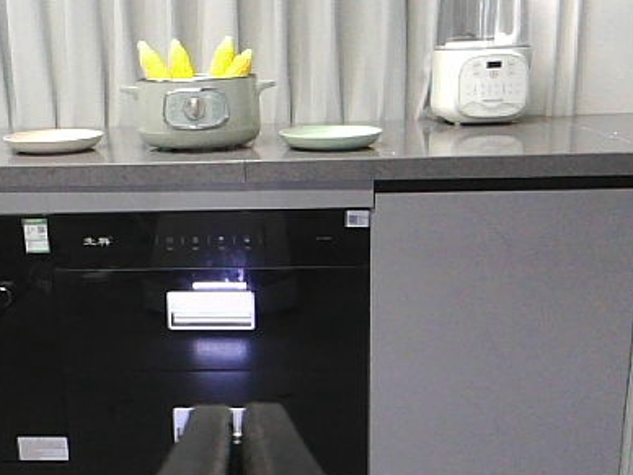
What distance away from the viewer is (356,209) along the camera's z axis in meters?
1.452

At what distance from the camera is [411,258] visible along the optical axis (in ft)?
4.838

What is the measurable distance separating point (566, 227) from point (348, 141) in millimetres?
408

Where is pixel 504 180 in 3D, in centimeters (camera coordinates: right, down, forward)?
(32.3, -9.8, 144.5)

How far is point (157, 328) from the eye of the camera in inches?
59.05

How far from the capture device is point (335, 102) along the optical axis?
2.016m

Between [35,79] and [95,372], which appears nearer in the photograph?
[95,372]

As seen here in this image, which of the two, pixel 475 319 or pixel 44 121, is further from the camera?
pixel 44 121

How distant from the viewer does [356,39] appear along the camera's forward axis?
201.4cm

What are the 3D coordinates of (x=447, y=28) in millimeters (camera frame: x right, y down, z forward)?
(303, -487, 1954)

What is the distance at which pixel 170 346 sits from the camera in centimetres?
150.9

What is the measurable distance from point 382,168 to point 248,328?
0.384 m

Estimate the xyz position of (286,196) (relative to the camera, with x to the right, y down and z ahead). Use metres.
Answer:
(-0.054, -0.072, 1.444)

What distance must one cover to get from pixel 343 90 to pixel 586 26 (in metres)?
0.578

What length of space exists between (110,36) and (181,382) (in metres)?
0.930

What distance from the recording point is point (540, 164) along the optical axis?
56.40 inches

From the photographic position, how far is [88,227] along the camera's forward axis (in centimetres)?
144.8

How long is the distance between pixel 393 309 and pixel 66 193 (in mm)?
633

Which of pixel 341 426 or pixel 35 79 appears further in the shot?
pixel 35 79

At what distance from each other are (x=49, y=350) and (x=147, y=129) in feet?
1.513

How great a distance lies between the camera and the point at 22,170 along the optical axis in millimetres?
1411
